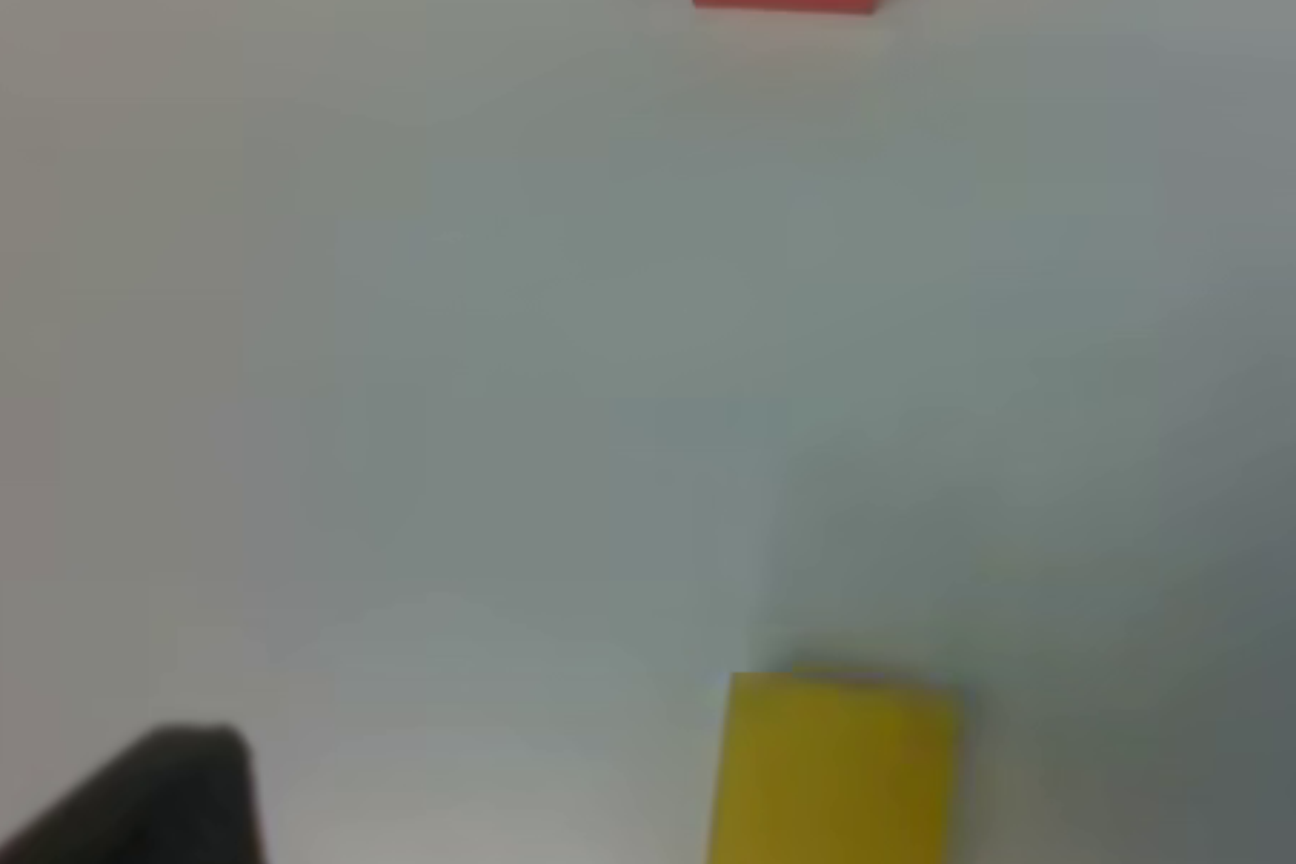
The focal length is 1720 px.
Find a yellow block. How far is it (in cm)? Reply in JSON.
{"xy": [833, 782], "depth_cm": 30.0}
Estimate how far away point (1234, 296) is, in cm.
35.9
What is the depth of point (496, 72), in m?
0.384
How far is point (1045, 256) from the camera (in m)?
0.364
